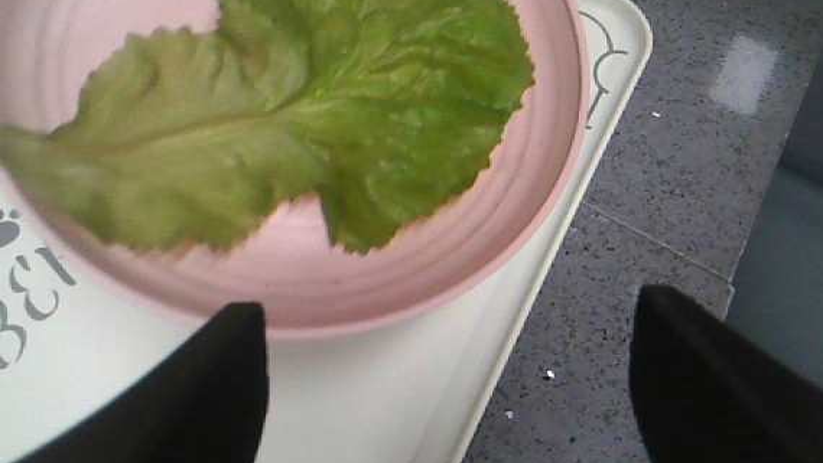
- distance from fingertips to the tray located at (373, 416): 19.2 cm
